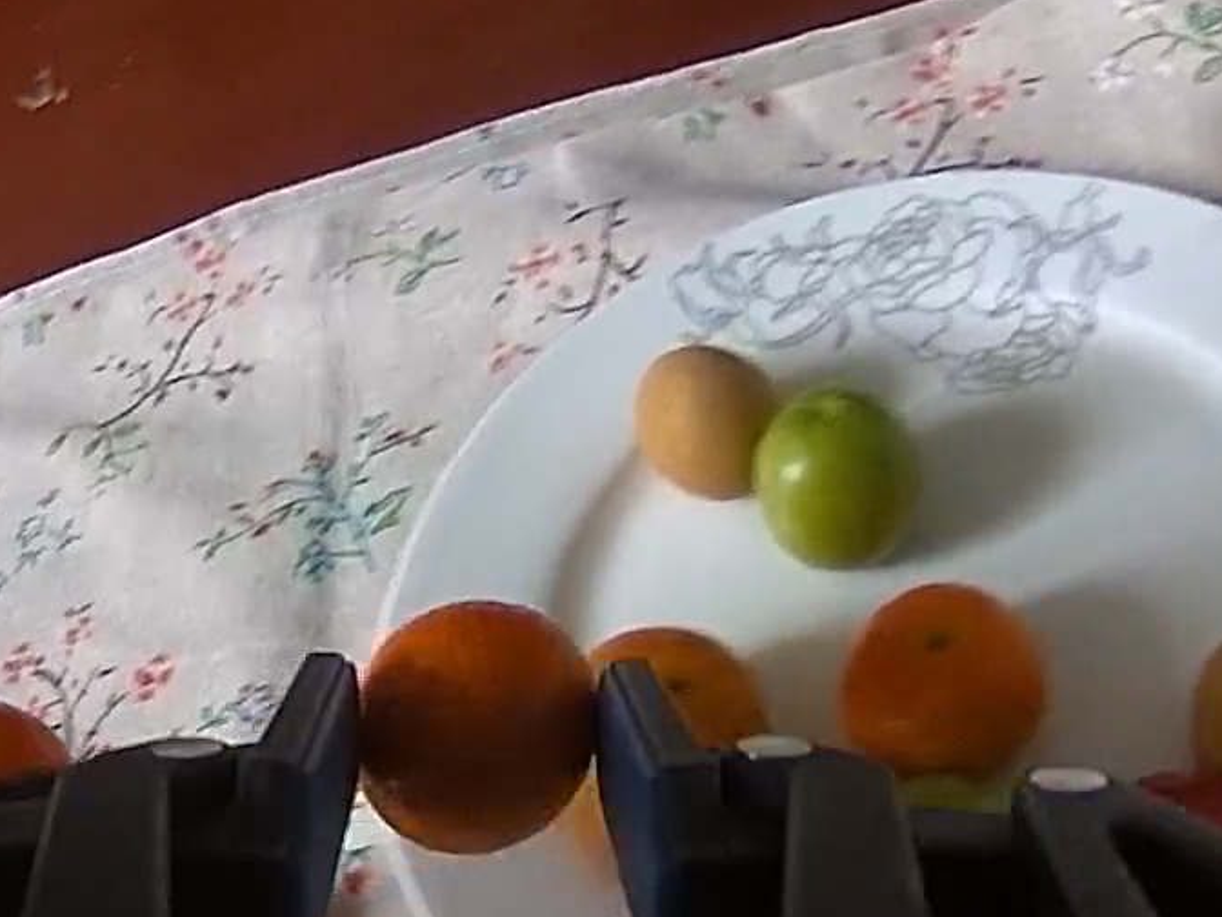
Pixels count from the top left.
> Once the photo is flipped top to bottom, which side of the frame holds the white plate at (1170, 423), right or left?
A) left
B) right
B)
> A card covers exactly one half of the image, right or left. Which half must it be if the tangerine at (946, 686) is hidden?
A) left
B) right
B)
